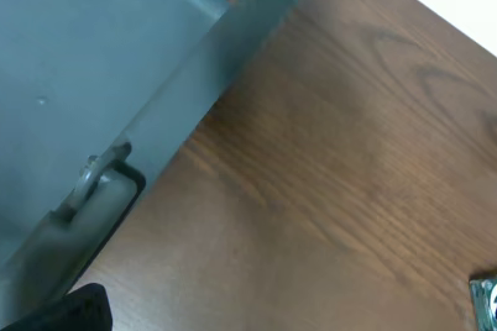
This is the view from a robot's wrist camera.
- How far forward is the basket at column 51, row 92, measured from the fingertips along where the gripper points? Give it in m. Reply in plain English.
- Measured along the approach axis, the fingertips are short of the basket at column 51, row 92 by 0.292 metres.
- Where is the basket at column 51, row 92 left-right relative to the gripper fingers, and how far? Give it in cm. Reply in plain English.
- The off-center distance of the basket at column 51, row 92 from the gripper centerline is 23.2 centimetres left.
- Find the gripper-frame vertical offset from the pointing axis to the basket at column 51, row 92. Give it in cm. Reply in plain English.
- For the arm to point straight at the basket at column 51, row 92, its up/down shift in the gripper's frame is 2.9 centimetres down.
